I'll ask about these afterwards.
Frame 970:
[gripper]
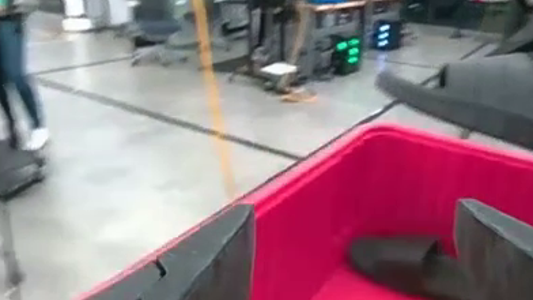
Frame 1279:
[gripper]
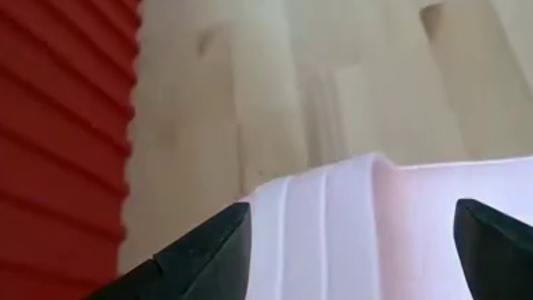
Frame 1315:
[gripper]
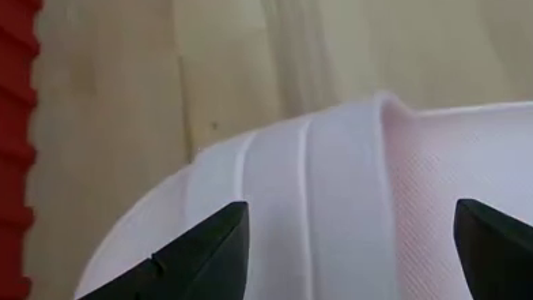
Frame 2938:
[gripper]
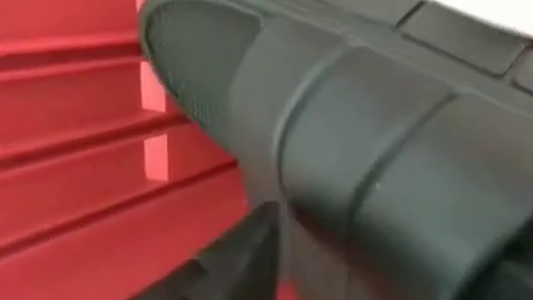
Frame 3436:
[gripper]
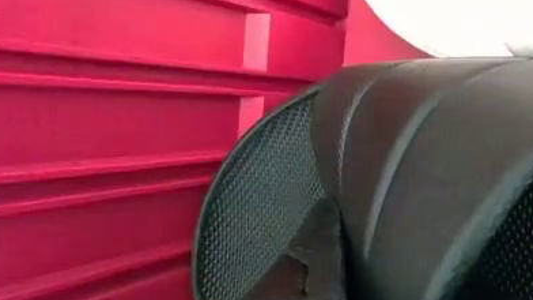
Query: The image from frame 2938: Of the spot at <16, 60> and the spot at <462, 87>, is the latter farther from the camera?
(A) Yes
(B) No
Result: B
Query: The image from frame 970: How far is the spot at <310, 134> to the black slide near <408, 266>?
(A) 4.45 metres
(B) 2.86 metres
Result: B
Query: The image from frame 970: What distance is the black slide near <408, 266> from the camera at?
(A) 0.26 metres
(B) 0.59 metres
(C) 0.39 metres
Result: B
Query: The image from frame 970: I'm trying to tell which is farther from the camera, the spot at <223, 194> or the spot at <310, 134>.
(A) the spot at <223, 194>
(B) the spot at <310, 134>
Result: B
